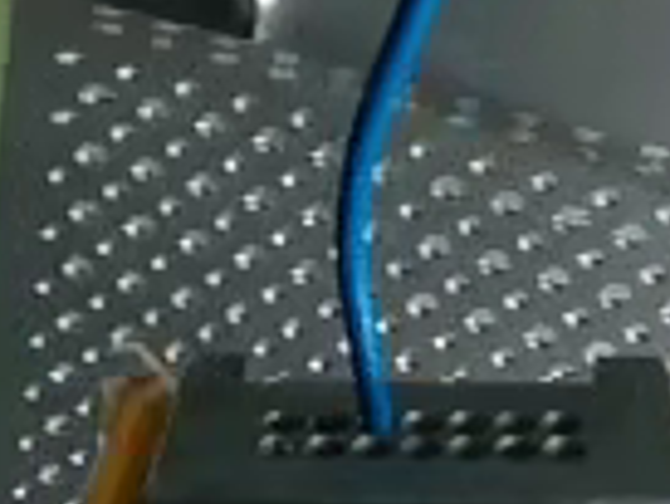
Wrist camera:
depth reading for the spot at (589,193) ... 47.0 centimetres
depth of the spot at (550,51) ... 46.3 centimetres
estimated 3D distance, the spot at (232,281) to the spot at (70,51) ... 9.3 centimetres
